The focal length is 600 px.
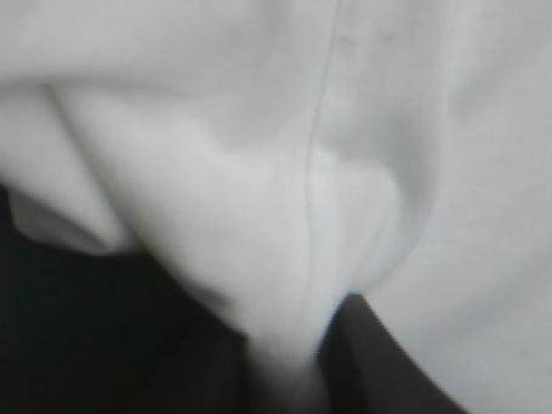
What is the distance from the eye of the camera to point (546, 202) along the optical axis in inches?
5.25

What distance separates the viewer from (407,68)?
12.1 cm

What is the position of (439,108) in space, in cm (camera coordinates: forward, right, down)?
(12.4, 3.4, -2.1)

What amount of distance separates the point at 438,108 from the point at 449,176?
1.5 centimetres

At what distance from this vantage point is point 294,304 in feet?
0.359

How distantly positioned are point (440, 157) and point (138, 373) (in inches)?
2.96

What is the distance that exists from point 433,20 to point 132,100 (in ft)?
0.206

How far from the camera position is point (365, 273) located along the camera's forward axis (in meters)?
0.121

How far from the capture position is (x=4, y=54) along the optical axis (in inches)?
3.99

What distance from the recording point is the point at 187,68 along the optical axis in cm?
10.9

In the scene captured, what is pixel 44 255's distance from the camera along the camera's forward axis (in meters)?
0.115

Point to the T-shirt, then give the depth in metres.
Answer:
(485, 100), 0.130 metres

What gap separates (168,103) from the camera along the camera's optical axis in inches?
4.29

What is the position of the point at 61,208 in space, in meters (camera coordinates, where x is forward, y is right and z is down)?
(0.106, -0.037, 0.000)

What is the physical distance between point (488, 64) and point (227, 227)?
6.8 cm
